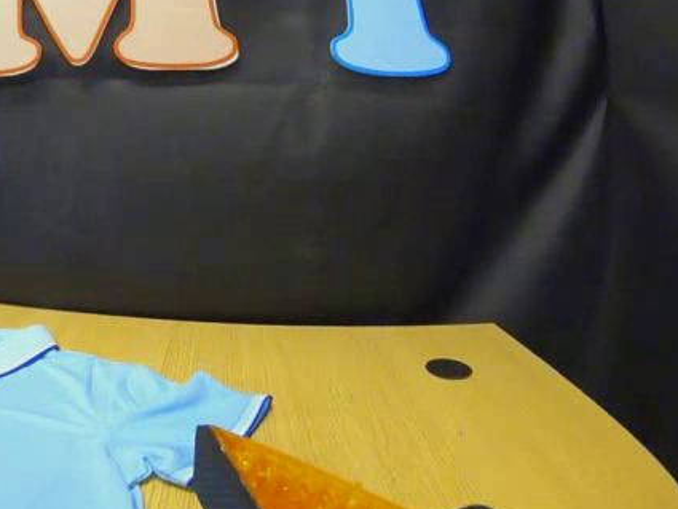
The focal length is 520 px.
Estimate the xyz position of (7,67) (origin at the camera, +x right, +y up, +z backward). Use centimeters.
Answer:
(-36.6, 25.3, -46.4)

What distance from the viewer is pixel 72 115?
0.512 metres

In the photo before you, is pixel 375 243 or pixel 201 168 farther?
pixel 375 243

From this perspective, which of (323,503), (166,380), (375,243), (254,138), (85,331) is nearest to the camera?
(323,503)

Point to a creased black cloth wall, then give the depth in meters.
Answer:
(168, 184), 0.569 meters

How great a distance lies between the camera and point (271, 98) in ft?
1.891

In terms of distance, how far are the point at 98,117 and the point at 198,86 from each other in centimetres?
12.6

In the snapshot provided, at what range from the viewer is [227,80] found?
0.557 metres

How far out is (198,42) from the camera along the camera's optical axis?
53.7 centimetres

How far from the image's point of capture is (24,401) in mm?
335

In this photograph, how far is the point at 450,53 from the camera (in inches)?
24.54

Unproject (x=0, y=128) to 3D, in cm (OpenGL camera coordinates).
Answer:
(-38.7, 17.2, -48.6)

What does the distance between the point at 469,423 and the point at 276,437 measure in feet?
0.598

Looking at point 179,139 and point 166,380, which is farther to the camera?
point 179,139

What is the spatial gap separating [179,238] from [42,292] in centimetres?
19.8

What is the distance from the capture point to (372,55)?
0.595 m

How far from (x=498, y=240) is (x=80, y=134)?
0.581 metres

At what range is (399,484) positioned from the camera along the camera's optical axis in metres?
0.345
